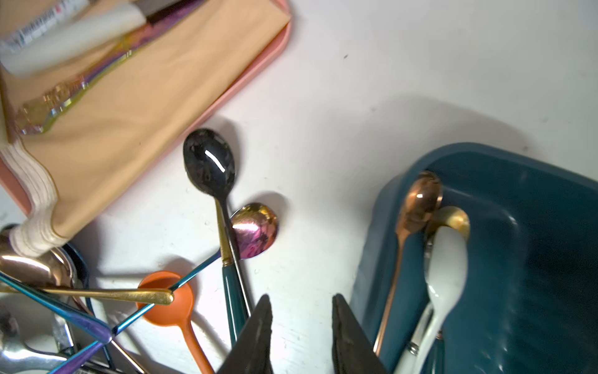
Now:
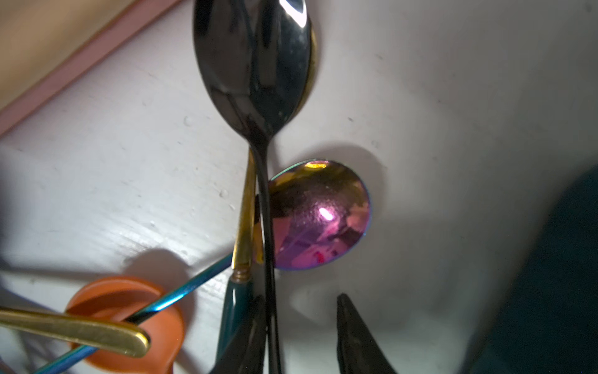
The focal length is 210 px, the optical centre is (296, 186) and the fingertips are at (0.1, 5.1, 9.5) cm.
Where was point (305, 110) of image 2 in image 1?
[243, 178]
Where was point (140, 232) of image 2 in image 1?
[166, 248]
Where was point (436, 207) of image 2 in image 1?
[316, 215]
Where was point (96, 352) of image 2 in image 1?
[148, 312]
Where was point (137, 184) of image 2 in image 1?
[165, 224]
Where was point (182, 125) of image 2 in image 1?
[185, 192]
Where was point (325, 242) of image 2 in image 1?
[254, 241]
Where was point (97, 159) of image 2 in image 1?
[146, 214]
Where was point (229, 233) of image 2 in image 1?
[211, 243]
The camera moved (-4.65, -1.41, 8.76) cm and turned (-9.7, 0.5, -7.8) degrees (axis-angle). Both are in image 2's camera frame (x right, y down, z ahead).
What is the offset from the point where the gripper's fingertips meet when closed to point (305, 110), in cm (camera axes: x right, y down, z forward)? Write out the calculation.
Match in image 1: (243, 178)
Lens distortion: small
Without the rotation = (243, 178) rotated by (9.7, -0.5, 7.8) degrees = (244, 134)
Shift in x = 244 − 305 = -61 px
Pixels from centre = 244 − 296 = -52 px
Depth = (focal length × move right − pixels from centre × move ahead) / shift = (210 × (-4.65) − (-52) × 8.76) / (-61) = (-976.5 − (-455.52)) / (-61) = -520.98 / (-61) = 8.5 cm
Right of the camera ≈ 0.3 cm
Down from the camera ≈ -2.9 cm
From the fingertips = (right, down, depth) − fingertips = (0.3, -2.9, 8.5) − (0.1, 5.1, 9.5) = (0.2, -8.0, -1.0) cm
Between the fingers? no
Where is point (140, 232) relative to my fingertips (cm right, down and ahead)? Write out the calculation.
Match in image 1: (166, 248)
Lens distortion: small, but non-square pixels can throw off triangulation
Estimated depth ≈ 8.4 cm
Right of the camera = (x − centre x) × depth / focal length = (140 − 296) × 8.4 / 210 = -6.2 cm
Down from the camera = (y − centre y) × depth / focal length = (232 − 186) × 8.4 / 210 = 1.8 cm
From the fingertips = (right, down, depth) − fingertips = (-6.2, 1.8, 8.4) − (0.1, 5.1, 9.5) = (-6.3, -3.3, -1.1) cm
Between the fingers? no
